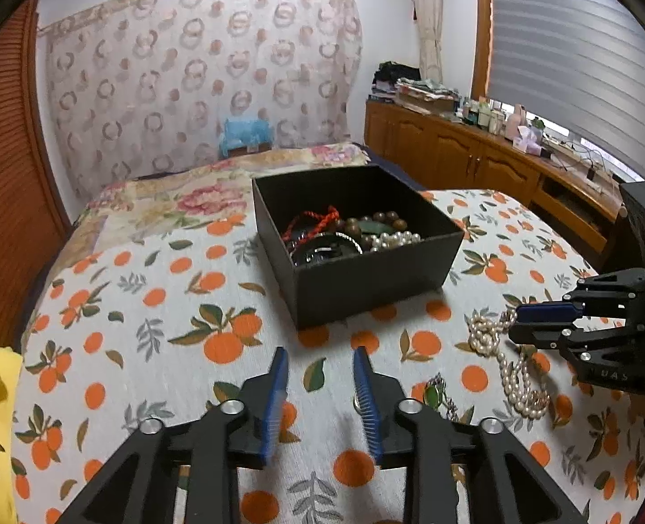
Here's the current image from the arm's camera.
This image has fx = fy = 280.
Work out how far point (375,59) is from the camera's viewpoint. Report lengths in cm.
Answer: 175.2 cm
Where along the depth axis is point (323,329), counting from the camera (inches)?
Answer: 7.1 in
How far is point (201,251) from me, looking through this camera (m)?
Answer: 0.239 m
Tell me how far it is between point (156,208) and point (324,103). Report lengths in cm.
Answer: 150.0 cm
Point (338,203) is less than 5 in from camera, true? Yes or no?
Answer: No
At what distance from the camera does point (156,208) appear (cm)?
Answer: 93.5 cm
